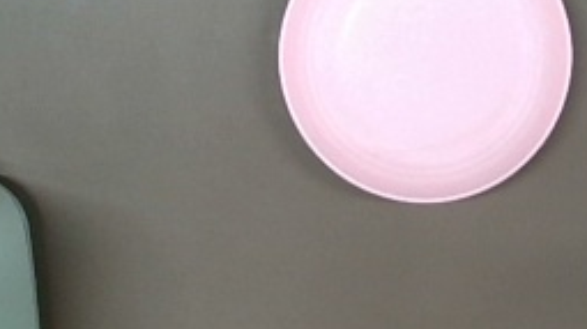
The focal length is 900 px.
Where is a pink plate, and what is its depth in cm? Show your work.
Position in the image: (427, 42)
Opposite edges: (279, 56), (569, 56)
Size in the image = 569 − 279 = 290 px
Physical size ≈ 20.0 cm
Distance from the camera = focal length × physical size ÷ size in the image = 900 × 20.0 ÷ 290 = 62.1 cm
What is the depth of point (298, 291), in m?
0.659
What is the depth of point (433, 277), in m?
0.655
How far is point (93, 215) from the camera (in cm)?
65.4
